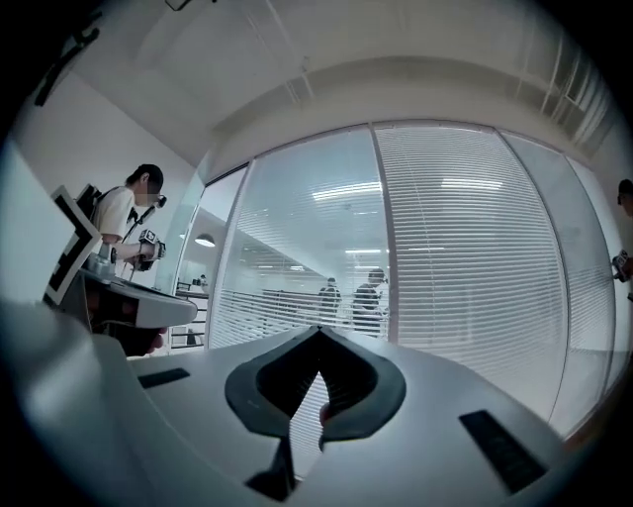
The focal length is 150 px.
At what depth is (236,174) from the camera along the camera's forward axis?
1.306m

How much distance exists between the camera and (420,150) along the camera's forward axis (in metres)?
0.626

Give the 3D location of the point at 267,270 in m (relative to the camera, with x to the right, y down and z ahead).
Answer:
(-0.257, 0.098, 0.745)

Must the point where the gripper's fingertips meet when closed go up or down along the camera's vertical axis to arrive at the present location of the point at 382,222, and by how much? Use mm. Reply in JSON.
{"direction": "up", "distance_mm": 179}

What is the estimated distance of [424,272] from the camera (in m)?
0.478

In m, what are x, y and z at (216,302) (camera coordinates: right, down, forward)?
(-0.644, 0.322, 0.818)

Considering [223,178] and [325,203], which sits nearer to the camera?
[325,203]

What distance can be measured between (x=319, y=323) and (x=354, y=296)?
0.577 ft

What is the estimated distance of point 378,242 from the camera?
1.918 ft

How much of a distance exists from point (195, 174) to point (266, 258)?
174.8cm

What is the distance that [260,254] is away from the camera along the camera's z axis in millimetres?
792

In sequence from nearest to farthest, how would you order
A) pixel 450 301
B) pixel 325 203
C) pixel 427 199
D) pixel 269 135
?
pixel 450 301
pixel 427 199
pixel 325 203
pixel 269 135

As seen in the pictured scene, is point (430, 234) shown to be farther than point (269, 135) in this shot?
No

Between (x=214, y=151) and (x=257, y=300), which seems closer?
(x=257, y=300)

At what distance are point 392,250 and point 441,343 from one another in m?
0.389

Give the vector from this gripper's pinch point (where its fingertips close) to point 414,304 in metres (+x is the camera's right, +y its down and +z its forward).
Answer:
(0.352, 0.134, 0.353)

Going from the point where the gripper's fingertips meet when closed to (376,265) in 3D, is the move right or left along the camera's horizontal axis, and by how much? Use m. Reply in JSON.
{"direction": "right", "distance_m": 0.237}

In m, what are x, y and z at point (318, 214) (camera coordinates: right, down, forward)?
(0.007, -0.187, 0.733)

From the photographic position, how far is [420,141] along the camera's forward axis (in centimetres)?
64.0

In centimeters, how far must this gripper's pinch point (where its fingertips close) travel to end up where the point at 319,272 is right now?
53.6

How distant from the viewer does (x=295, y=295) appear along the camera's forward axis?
64.9 cm

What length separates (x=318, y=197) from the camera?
76.7 centimetres

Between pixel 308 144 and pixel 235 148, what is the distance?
82.5 cm

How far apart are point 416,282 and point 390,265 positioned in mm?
116

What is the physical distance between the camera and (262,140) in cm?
110.6

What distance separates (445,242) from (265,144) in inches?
57.06

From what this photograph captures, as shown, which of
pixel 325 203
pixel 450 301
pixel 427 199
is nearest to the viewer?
pixel 450 301
